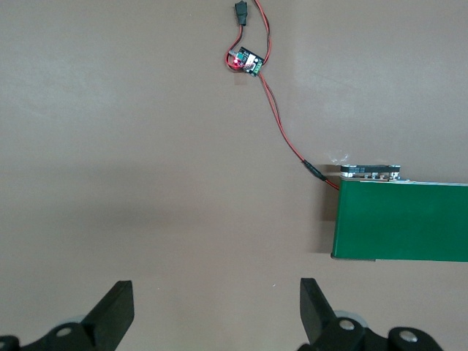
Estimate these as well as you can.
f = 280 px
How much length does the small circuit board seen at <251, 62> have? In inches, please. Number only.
1.9

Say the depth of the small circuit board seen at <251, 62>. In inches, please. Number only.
20.3

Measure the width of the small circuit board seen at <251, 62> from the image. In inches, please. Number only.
1.4

